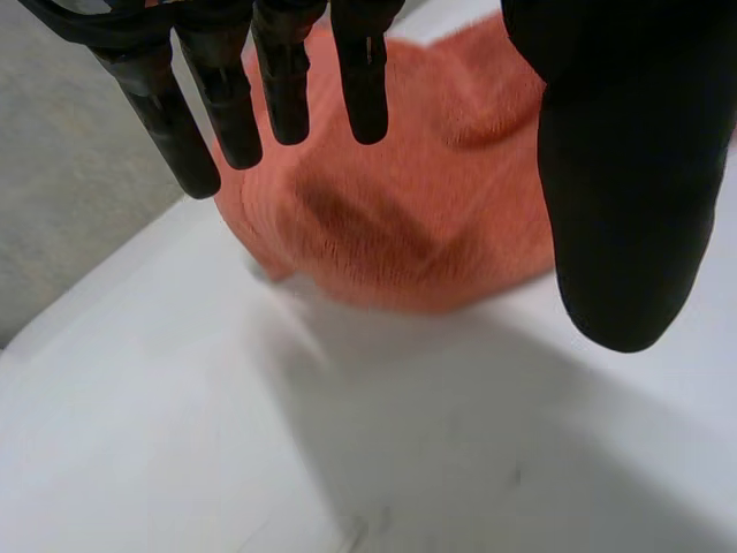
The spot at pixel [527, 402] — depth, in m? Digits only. 0.134
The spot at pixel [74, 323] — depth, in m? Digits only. 0.450
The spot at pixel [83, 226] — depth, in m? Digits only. 0.572
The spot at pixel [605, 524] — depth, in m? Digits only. 0.101
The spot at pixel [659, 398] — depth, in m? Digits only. 0.119
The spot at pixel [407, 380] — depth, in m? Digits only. 0.163
